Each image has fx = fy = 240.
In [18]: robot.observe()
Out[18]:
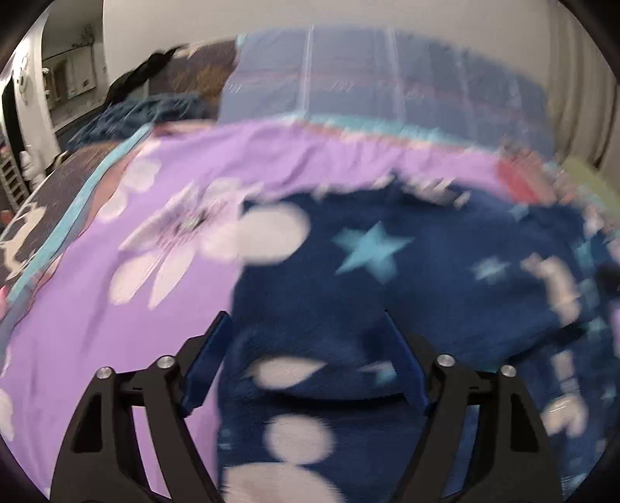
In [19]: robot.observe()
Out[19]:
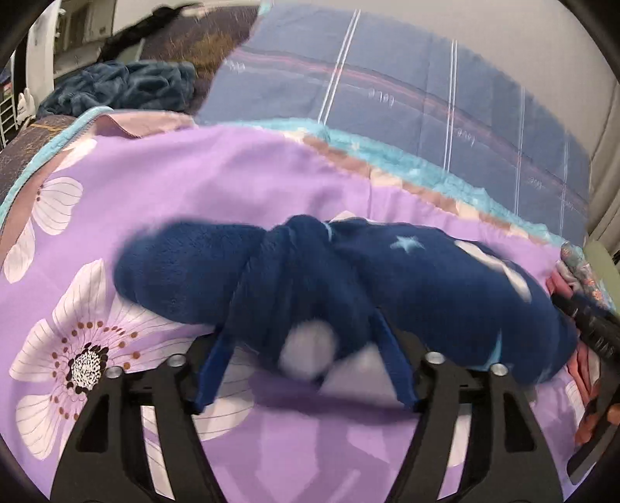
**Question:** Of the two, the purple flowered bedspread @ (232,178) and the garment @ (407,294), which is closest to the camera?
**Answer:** the garment

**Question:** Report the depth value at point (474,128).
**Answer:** 47 centimetres

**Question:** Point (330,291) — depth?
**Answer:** 11 centimetres

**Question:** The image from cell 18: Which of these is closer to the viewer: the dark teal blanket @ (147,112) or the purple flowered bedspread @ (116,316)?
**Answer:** the purple flowered bedspread

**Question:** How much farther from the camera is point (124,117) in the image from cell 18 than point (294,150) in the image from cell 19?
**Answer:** 23 centimetres

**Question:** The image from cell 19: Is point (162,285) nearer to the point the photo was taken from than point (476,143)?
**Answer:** yes

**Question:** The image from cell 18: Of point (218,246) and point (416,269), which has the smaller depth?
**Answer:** point (416,269)

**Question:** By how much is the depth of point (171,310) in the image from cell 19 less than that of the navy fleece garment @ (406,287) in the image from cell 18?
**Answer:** 3 centimetres

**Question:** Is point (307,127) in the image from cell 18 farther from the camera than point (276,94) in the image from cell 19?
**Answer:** yes

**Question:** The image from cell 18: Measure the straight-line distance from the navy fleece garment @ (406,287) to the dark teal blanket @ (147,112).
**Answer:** 95 centimetres

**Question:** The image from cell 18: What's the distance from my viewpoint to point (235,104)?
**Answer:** 62 centimetres

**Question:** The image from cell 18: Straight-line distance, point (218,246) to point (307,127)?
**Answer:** 45 centimetres

